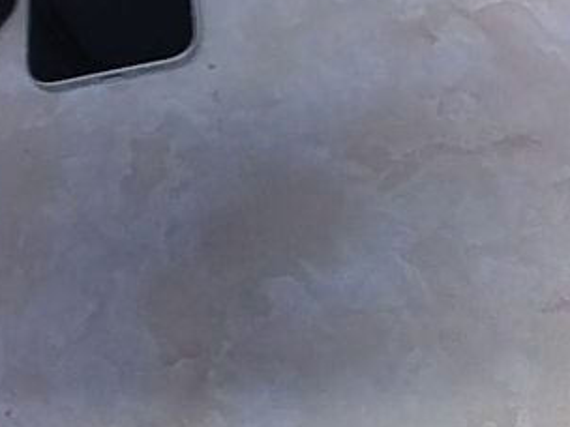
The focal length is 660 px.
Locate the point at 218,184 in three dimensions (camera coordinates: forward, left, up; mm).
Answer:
(236, 24, 10)

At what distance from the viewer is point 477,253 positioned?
0.741 feet

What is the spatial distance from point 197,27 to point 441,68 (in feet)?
0.313

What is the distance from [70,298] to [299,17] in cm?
13.7

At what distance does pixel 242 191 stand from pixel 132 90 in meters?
0.060

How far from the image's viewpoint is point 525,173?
23.3cm

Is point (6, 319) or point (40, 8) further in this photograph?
point (40, 8)

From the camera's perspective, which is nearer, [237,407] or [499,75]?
[237,407]

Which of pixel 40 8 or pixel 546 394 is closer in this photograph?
pixel 546 394

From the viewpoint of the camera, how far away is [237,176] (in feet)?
0.777

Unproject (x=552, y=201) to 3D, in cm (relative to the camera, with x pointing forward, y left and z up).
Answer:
(23.0, -9.8, 0.4)

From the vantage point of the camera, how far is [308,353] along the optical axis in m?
0.220

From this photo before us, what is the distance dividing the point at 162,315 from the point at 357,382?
0.229 feet

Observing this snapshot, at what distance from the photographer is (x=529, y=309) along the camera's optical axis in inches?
8.65

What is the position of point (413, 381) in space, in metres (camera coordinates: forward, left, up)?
(0.215, -0.042, -0.057)

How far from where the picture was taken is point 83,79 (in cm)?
24.4

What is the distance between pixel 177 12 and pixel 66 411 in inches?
6.03

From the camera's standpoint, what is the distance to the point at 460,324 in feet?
0.721

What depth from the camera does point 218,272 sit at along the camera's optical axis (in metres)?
0.228

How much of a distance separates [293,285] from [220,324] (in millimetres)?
28

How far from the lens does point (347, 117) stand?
0.241m
